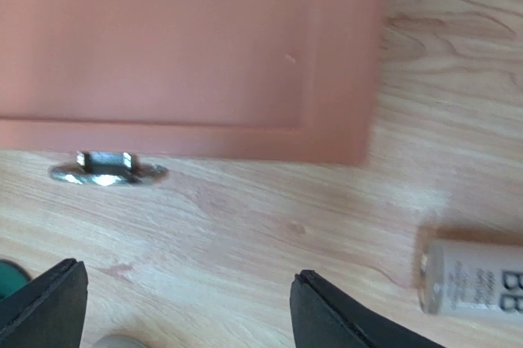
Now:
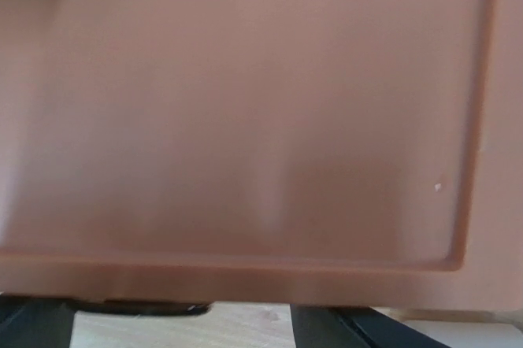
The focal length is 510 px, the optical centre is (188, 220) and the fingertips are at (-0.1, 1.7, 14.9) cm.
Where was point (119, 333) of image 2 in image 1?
[163, 237]
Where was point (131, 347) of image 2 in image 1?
[174, 250]
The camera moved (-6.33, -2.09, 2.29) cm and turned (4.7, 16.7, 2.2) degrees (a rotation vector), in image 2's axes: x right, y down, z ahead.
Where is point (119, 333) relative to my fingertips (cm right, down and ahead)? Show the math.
Match in image 1: (163, 237)
Lens distortion: small
Corrected for the turn = (163, 237) rotated by (-4.7, -16.7, -2.2) degrees = (8, 286)
Parallax in x = 8 - 119 = -111 px
Pixels from centre = 8 - 188 = -180 px
Depth = (focal length × move right - pixels from centre × move ahead) / parallax = (510 × (-6.33) - (-180) × 2.29) / (-111) = (-3228.3 - (-412.2)) / (-111) = -2816.1 / (-111) = 25.4 cm
Right of the camera = (x - centre x) × depth / focal length = (119 - 188) × 25.4 / 510 = -3.4 cm
Down from the camera = (y - centre y) × depth / focal length = (333 - 220) × 25.4 / 510 = 5.6 cm
Offset = (right, down, depth) - fingertips = (-3.4, 5.6, 25.4) - (-0.1, 1.7, 14.9) = (-3.3, 3.9, 10.5) cm
Between the fingers? no
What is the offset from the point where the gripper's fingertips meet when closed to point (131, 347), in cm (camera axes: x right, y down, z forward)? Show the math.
Match in image 1: (174, 250)
Lens distortion: small
Corrected for the turn = (174, 250) rotated by (-4.7, -16.7, -2.2) degrees = (21, 299)
Parallax in x = 21 - 131 = -110 px
Pixels from centre = 21 - 188 = -167 px
Depth = (focal length × move right - pixels from centre × move ahead) / parallax = (510 × (-6.33) - (-167) × 2.29) / (-110) = (-3228.3 - (-382.43)) / (-110) = -2845.87 / (-110) = 25.9 cm
Right of the camera = (x - centre x) × depth / focal length = (131 - 188) × 25.9 / 510 = -2.9 cm
Down from the camera = (y - centre y) × depth / focal length = (347 - 220) × 25.9 / 510 = 6.4 cm
Offset = (right, down, depth) - fingertips = (-2.9, 6.4, 25.9) - (-0.1, 1.7, 14.9) = (-2.8, 4.7, 11.0) cm
Between the fingers? no
